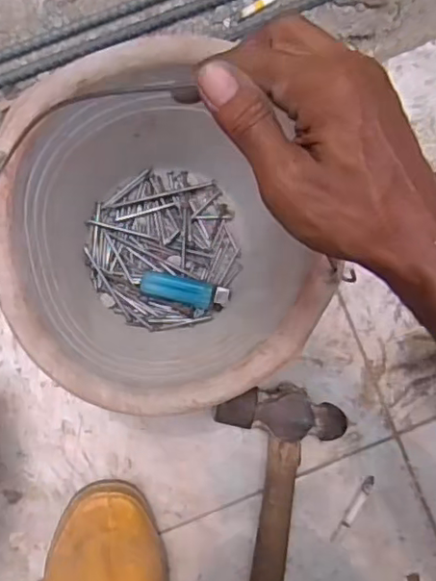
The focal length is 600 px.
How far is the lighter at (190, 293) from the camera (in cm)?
54.6
